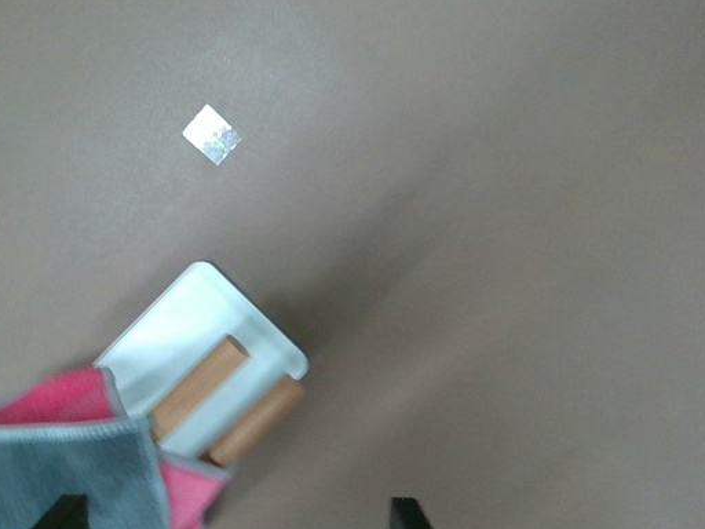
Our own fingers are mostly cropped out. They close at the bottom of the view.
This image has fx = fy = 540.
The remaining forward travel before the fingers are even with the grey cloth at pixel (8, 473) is 0.081m.
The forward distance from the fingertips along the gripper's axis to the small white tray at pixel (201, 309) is 0.195m.
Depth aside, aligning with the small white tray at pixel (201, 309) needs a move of 0.038m left and 0.044m up.
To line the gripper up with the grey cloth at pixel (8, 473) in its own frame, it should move 0.113m left and 0.022m down.
